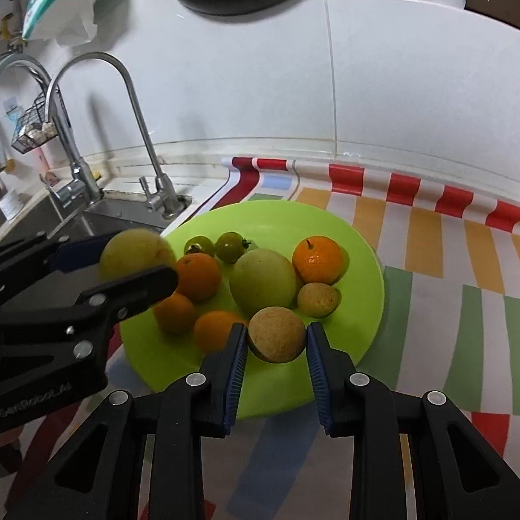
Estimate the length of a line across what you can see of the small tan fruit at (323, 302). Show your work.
True size ≈ 3.0 cm
Opposite edges: (298, 294), (337, 307)
Apparent size = sqrt((337 - 298)^2 + (307 - 294)^2) = 41 px
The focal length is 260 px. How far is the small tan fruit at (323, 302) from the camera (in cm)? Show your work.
Depth = focal length * true size / apparent size = 260 * 3.0 / 41 = 19.0 cm
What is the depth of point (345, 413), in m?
0.069
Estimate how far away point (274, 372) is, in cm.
15.9
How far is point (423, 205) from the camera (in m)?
0.278
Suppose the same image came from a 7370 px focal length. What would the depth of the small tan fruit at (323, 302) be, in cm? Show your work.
Depth = focal length * true size / apparent size = 7370 * 3.0 / 41 = 539.3 cm
